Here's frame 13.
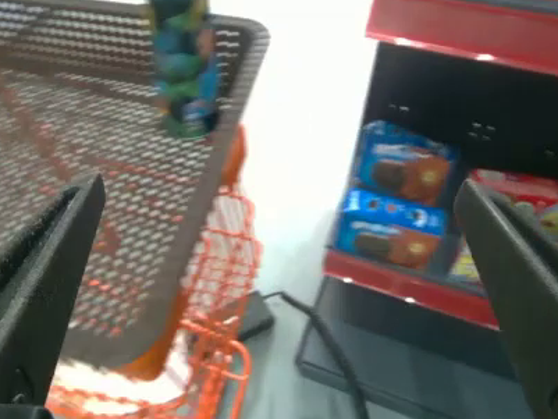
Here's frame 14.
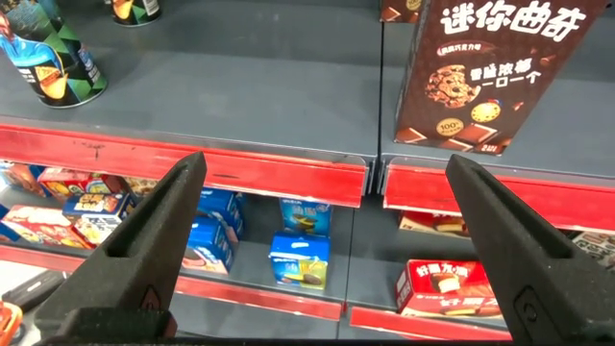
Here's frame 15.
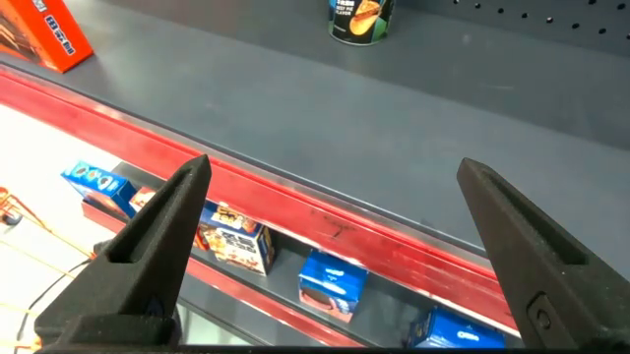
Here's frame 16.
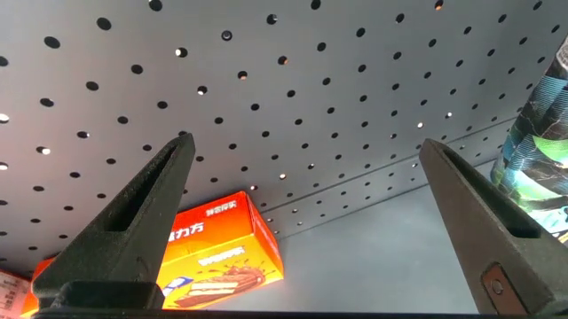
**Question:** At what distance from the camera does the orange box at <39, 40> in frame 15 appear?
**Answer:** Maybe 11.5 inches.

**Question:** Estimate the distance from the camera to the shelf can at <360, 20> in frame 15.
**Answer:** That's 13.5 inches.

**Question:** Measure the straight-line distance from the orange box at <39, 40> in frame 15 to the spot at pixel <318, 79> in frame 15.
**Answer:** Roughly 10.3 inches.

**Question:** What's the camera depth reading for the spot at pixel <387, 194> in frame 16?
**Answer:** About 11.7 inches from the camera.

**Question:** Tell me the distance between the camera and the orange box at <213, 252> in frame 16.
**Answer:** It's roughly 8.0 inches from the lens.

